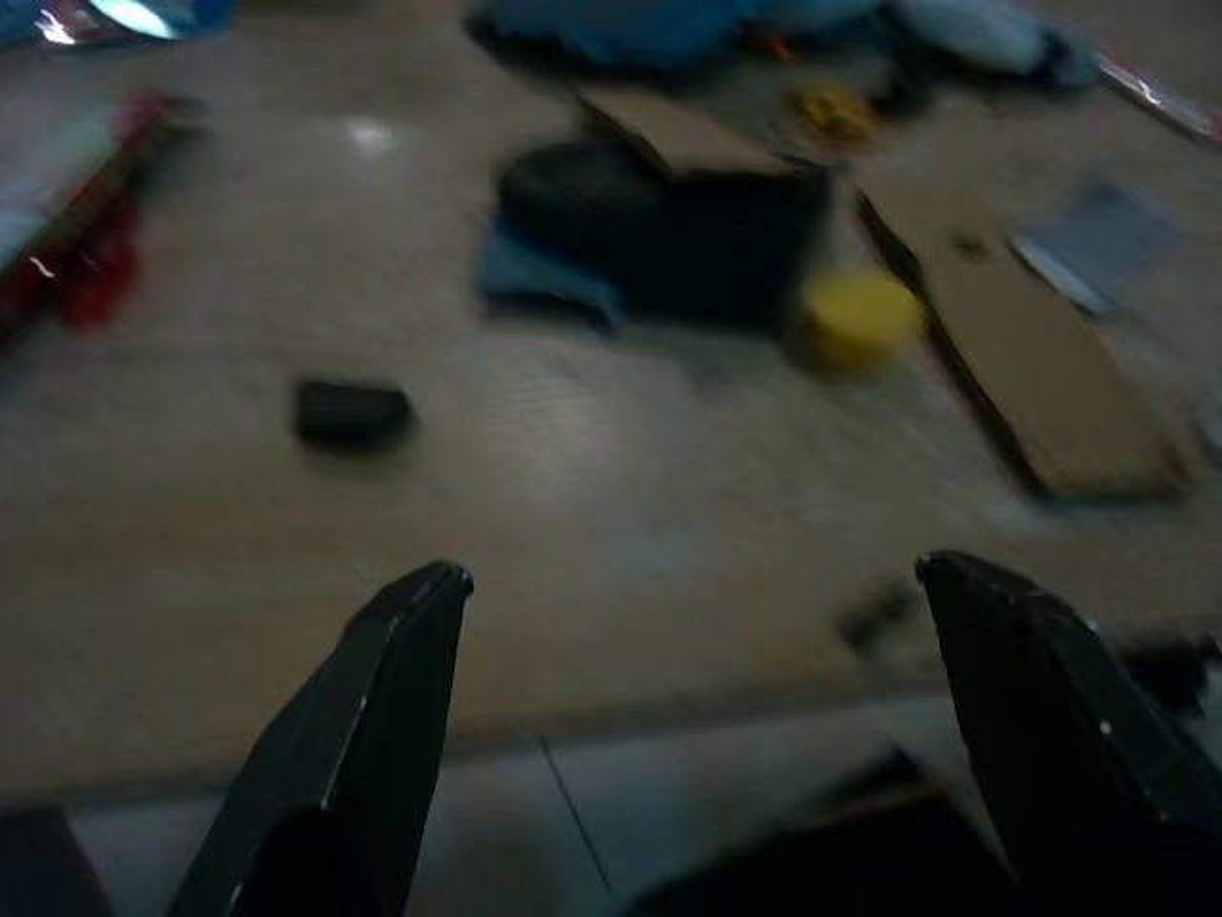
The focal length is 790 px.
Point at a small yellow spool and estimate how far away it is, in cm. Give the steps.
Position in the image: (863, 316)
Endpoints: (810, 331), (921, 309)
Size in pixels = √((921 − 810)² + (331 − 309)²) = 113 px
True size ≈ 3.4 cm
Depth = focal length × true size ÷ size in pixels = 790 × 3.4 ÷ 113 = 23.8 cm
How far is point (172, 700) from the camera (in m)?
0.17
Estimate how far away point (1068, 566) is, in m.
0.20
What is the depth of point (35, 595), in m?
0.18
